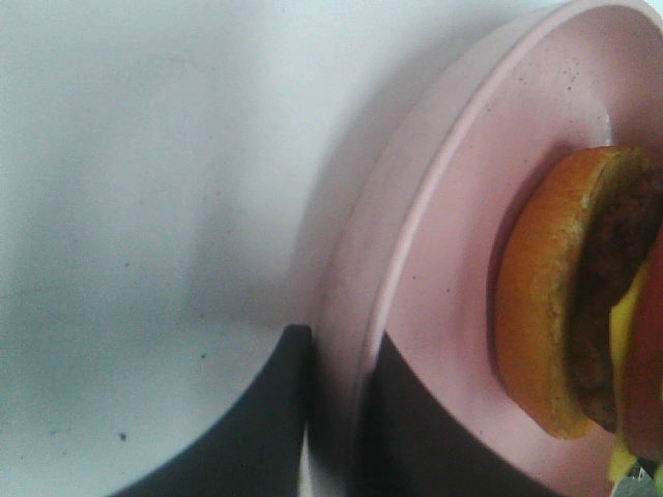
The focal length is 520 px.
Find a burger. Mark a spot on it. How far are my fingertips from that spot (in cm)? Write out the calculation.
Where the fingertips would meet: at (332, 364), depth ≈ 12.0 cm
Burger: at (578, 290), depth ≈ 15.4 cm
Ahead = object depth - fingertip depth = 15.4 - 12.0 = 3.4 cm
Right of the fingertips ≈ 7.3 cm
Down from the fingertips ≈ -1.3 cm
Distance = √(ahead² + right² + down²) = √(3.4² + 7.3² + (-1.3)²) = 8.2 cm
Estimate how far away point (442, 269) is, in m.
0.152
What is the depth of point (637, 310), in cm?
13.7
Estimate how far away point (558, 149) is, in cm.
17.0
